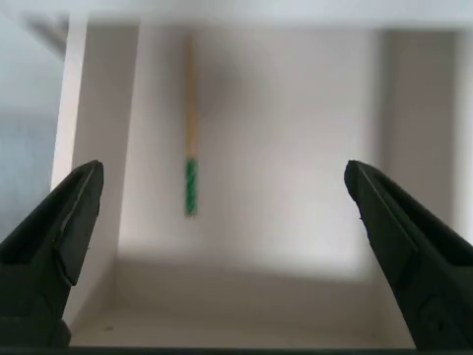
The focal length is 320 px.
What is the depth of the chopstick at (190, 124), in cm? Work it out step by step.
Actual span ~ 23.9 cm
Edge pixels: (190, 34), (192, 215)
Apparent span = sqrt((192 - 190)**2 + (215 - 34)**2) = 181 px
Distance = focal length * actual span / apparent span = 320 * 23.9 / 181 = 42.3 cm
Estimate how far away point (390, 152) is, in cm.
36.9
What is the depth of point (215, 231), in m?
0.411
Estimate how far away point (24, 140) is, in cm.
84.0
